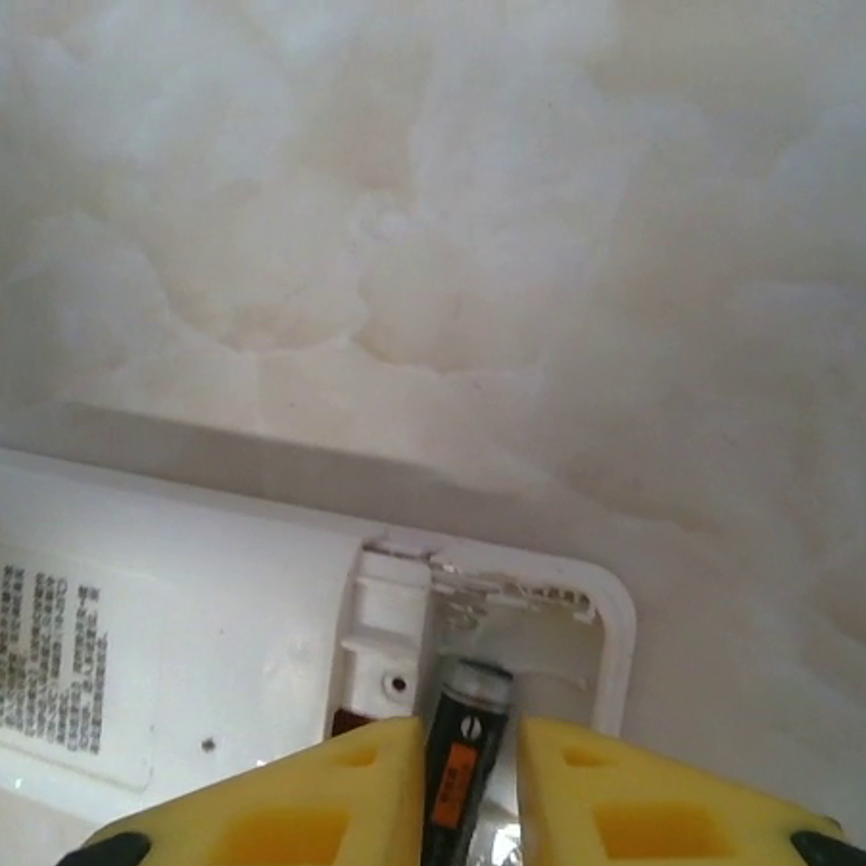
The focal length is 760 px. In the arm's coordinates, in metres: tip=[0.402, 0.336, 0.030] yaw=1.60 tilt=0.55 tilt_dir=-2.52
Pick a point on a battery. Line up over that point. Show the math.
Battery: at (463, 769)
Where the gripper would land: (482, 742)
Error right in the picture ≈ -0.002 m
Error up in the picture ≈ -0.003 m
Picture right, in the arm's axes = (cos(yaw), sin(yaw)) = (cos(1.60), sin(1.60)) = (-0.029, 1.000)
Picture up, in the arm's axes = (-sin(yaw), cos(yaw)) = (-1.000, -0.029)
Move = error right × picture right + error up × picture up = -0.002 × (-0.029, 1.000) + (-0.003) × (-1.000, -0.029) = (0.003, -0.002) m
Target = tip + move = (0.402, 0.336) + (0.003, -0.002) = (0.405, 0.334) m
Length of the move = √(0.003² + (-0.002)²) = 0.004 m
Lined up to begin with (within 0.02 m)? 0.004 < 0.02, so yes
